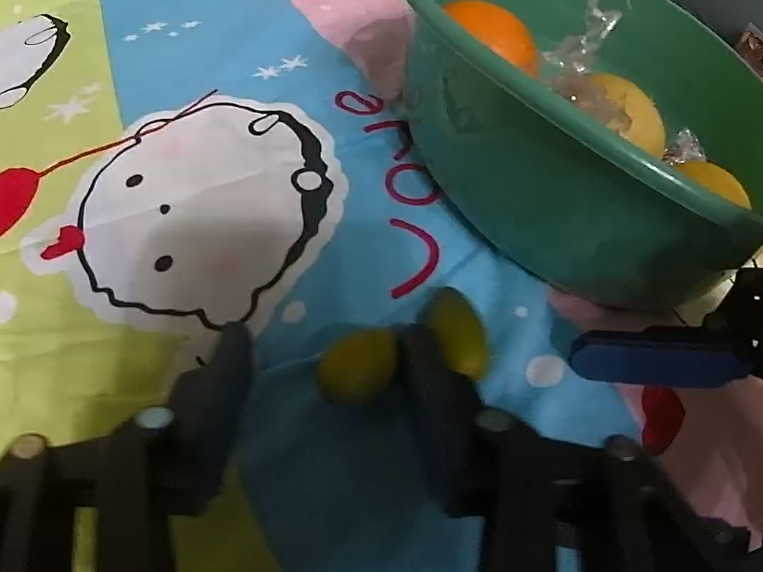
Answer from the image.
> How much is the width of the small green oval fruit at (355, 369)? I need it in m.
My estimate is 0.020 meters.
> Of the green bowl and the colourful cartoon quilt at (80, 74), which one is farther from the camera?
The colourful cartoon quilt, it's more distant.
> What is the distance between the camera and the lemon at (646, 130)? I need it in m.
0.134 meters.
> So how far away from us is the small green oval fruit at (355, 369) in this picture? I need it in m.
Estimated at 0.105 meters.
